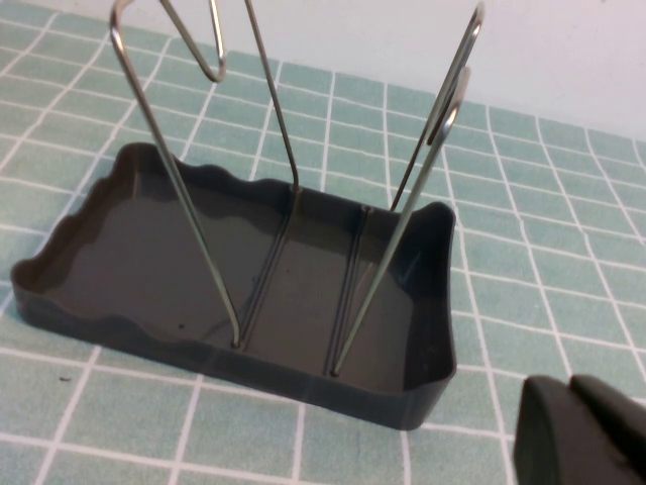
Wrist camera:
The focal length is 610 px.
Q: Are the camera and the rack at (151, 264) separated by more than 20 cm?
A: Yes.
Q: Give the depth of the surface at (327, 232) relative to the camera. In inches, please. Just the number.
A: 16.4
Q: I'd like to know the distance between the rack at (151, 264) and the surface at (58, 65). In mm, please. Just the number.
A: 239
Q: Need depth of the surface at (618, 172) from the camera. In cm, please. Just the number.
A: 60.7
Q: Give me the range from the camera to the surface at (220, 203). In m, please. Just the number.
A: 0.412
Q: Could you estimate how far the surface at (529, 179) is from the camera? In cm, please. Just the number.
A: 55.4
